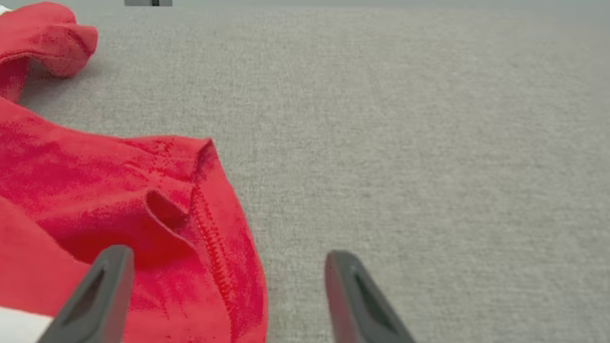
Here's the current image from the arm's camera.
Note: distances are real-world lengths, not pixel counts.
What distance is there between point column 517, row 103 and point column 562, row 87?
approximately 0.041 m
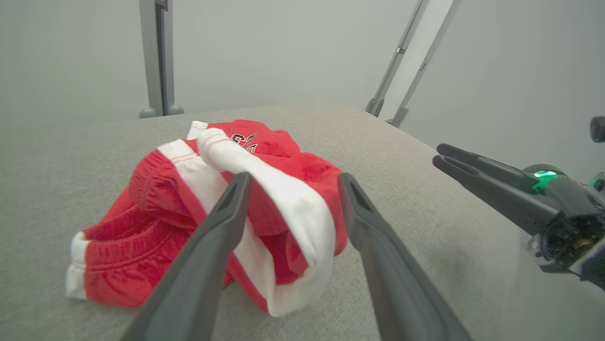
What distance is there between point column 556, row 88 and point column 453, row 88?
approximately 0.312 m
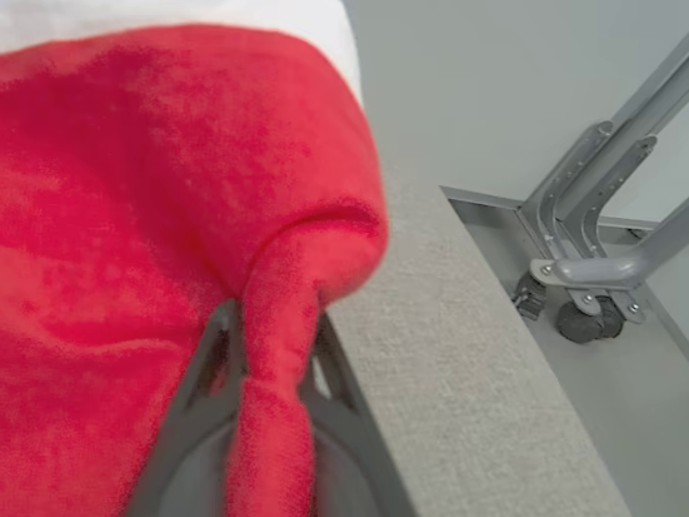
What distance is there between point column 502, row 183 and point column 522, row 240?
approximately 0.097 m
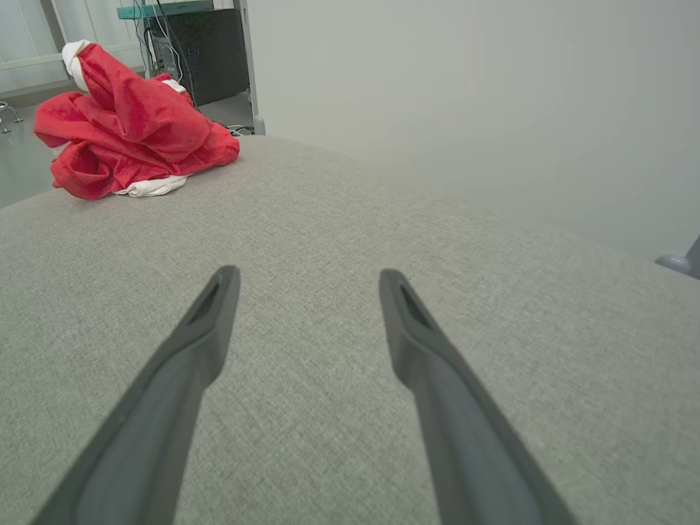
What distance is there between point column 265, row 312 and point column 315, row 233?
approximately 0.097 m
